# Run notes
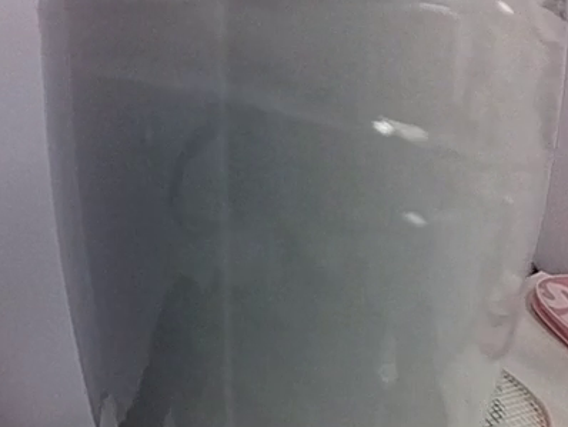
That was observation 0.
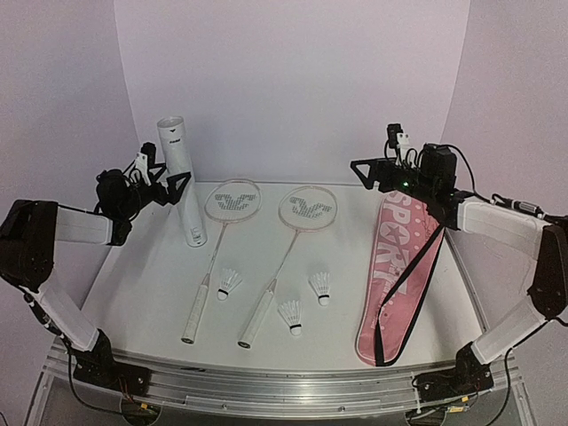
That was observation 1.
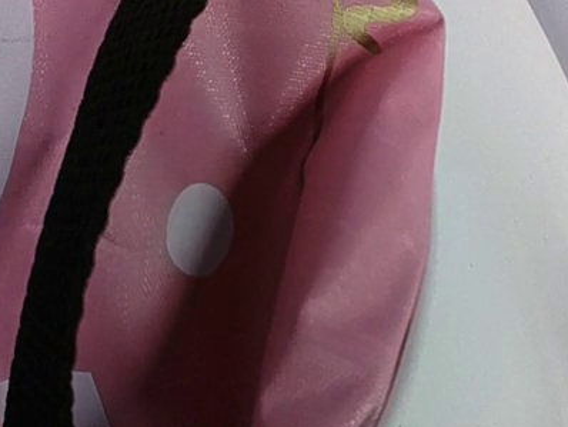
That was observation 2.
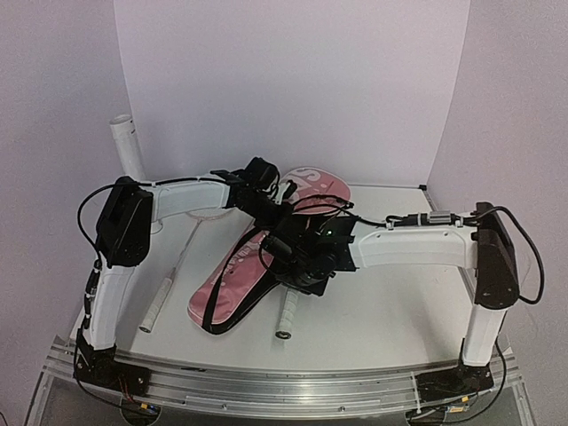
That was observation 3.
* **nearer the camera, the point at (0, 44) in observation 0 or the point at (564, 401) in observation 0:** The point at (0, 44) in observation 0.
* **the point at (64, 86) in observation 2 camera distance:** 18cm.
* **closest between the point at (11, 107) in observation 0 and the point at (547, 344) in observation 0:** The point at (11, 107) in observation 0.
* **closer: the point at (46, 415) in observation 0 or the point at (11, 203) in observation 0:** The point at (11, 203) in observation 0.
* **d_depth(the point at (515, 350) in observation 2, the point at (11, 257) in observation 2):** 15cm.
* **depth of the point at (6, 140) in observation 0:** 33cm.
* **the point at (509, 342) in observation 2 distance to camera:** 30cm.
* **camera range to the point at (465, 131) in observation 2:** 32cm.
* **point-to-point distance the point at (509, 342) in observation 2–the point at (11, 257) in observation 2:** 30cm.
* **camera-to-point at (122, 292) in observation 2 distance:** 16cm.
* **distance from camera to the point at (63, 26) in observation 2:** 18cm.
